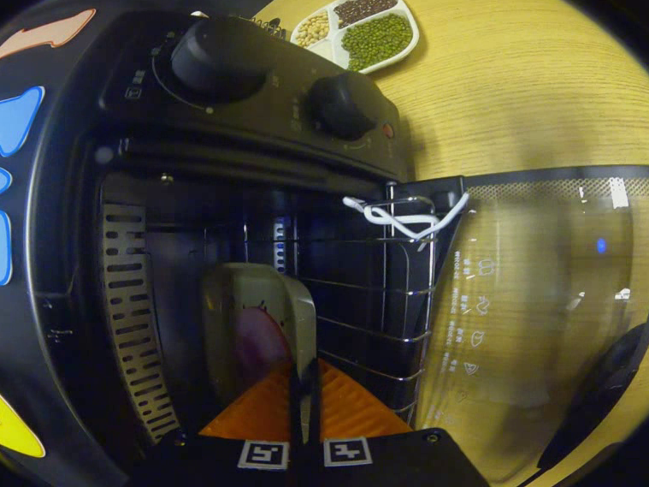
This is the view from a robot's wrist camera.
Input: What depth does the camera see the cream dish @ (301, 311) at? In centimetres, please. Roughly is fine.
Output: 13
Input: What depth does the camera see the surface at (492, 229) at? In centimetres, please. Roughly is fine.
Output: 14
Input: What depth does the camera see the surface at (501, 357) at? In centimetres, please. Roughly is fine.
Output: 14
